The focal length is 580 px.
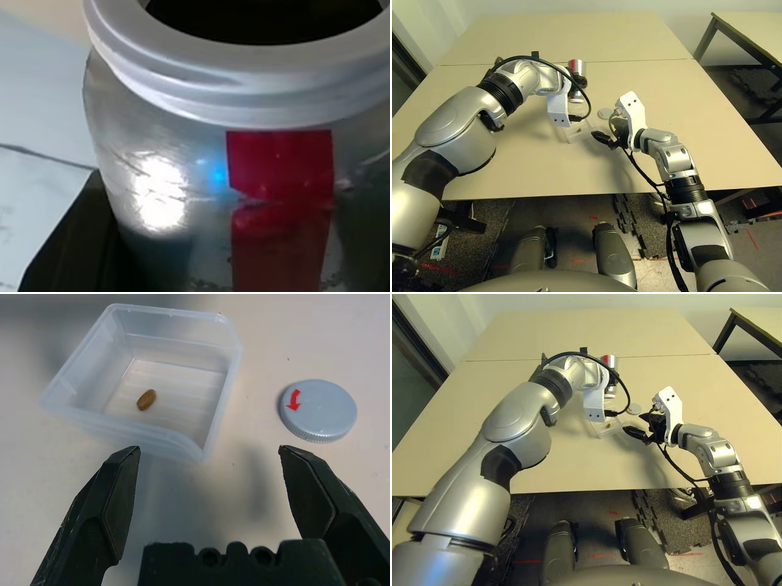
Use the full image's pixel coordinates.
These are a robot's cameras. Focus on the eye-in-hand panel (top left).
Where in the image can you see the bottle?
(265, 158)

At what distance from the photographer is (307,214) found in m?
0.073

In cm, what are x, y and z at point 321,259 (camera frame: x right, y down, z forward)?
(1.8, 1.6, 7.9)

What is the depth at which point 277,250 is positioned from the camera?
76 millimetres

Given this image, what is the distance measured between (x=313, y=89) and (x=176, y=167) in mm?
20

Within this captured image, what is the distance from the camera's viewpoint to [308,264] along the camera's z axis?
7.9cm

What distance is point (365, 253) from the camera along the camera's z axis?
8.2cm

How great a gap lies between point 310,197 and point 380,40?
0.021 metres

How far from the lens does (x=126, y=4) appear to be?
0.073 m

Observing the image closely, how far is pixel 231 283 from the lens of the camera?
0.268 ft

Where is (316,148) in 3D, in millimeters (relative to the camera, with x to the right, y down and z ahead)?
(15, 0, 68)

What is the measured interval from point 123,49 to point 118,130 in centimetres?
1.2

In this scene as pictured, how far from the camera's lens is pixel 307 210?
72mm

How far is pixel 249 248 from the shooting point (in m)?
0.076
